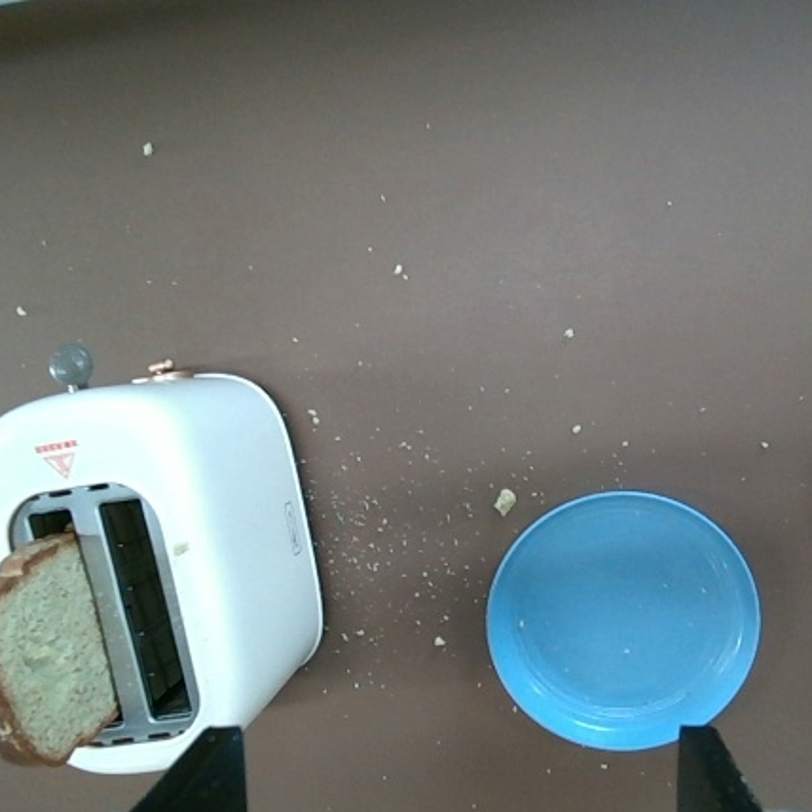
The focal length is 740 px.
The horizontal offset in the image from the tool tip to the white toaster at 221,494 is 15.7 cm left.
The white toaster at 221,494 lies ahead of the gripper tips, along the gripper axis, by 26.0 cm.
